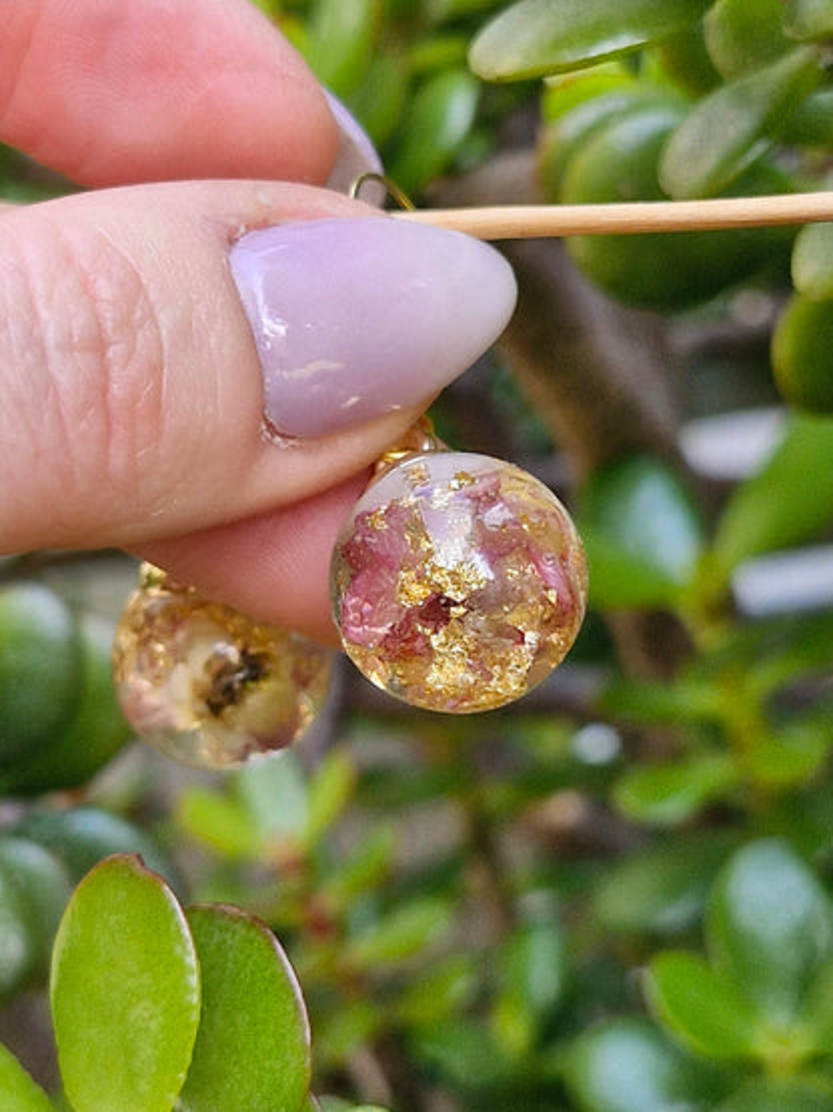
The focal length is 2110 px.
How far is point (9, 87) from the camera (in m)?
0.23
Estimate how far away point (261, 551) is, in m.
0.21
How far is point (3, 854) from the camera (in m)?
0.20
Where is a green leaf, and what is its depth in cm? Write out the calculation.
Position in the image: (125, 992)
Opposite edges: (123, 856), (125, 1110)
Size in the image = √((125 − 123)² + (1110 − 856)²) = 254 px
Physical size ≈ 2.0 cm
Distance = focal length × physical size / size in the image = 2110 × 2.0 / 254 = 16.6 cm
